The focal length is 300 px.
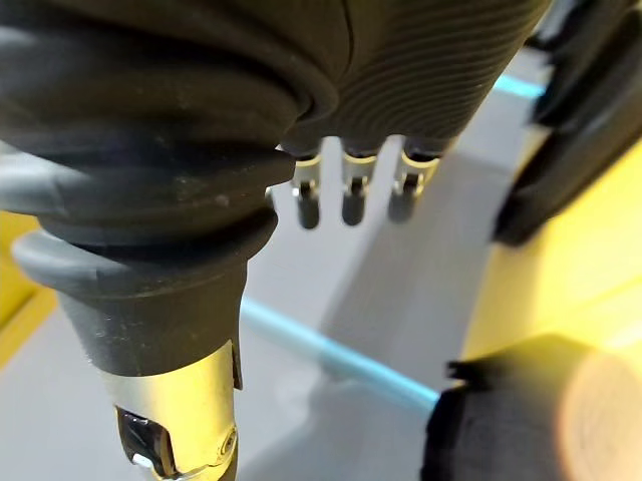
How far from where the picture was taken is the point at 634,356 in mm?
146

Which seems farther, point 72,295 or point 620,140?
point 620,140

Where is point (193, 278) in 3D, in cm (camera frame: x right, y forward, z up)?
(-2.7, 6.9, -0.6)

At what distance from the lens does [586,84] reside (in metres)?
0.198

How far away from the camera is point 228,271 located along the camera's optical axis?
76 millimetres

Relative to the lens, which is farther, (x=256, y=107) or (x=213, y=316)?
(x=213, y=316)

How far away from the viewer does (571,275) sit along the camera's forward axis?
0.163 metres

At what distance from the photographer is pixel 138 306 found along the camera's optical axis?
7.3cm

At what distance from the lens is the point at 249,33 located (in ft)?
0.165

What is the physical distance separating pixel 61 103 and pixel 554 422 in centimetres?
23.3

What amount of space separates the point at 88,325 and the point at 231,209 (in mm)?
45

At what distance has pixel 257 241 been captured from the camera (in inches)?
3.01

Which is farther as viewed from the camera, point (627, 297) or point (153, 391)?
point (627, 297)

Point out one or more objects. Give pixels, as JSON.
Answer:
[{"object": "housing", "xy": [562, 150]}]

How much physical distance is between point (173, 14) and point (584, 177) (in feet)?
0.840

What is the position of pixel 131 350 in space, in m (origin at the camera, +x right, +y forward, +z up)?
(-0.047, 0.079, -0.026)

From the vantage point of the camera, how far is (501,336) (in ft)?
0.530
